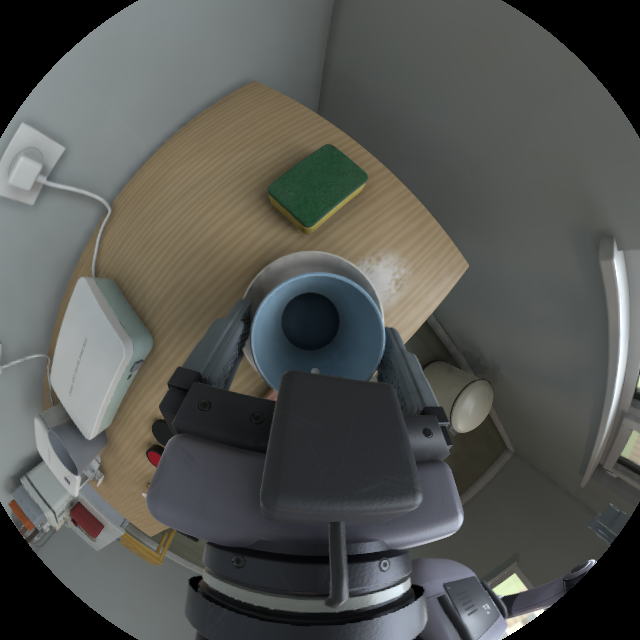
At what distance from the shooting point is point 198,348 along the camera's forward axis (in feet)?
0.31

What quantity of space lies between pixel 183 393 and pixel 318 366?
0.13m

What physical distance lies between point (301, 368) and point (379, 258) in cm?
15.2

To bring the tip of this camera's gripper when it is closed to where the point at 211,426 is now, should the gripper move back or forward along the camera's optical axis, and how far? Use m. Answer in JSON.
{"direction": "back", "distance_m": 0.103}

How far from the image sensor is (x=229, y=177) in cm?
21.7

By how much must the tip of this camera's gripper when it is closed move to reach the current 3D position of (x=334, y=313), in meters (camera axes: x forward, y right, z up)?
(0.077, 0.018, 0.014)

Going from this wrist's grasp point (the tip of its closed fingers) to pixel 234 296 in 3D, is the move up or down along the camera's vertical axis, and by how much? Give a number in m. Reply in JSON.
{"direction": "up", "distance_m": 0.033}

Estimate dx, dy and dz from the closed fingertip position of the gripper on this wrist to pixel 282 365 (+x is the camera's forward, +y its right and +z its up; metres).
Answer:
(0.004, -0.026, -0.027)

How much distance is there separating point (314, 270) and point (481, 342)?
840mm

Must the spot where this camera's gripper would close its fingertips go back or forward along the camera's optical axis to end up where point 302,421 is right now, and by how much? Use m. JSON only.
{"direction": "back", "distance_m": 0.116}

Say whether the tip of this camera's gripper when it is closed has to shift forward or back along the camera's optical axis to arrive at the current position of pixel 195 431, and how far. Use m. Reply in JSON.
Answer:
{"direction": "back", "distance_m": 0.106}

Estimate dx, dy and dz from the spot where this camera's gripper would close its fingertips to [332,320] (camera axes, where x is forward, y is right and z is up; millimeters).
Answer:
(77, 16, 6)

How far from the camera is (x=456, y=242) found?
477 mm

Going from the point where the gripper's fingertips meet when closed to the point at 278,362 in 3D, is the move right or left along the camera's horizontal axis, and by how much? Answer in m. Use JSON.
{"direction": "left", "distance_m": 0.028}

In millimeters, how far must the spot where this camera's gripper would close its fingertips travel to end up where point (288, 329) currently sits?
80

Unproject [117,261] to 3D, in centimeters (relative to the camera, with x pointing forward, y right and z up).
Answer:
(21.1, -28.3, 8.2)

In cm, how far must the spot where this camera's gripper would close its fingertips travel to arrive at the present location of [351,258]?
11.7

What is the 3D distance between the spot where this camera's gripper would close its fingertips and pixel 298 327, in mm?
78

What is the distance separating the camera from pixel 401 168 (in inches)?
16.49

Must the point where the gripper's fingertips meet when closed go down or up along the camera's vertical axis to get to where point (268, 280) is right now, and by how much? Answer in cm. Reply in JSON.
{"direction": "up", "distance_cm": 4.4}
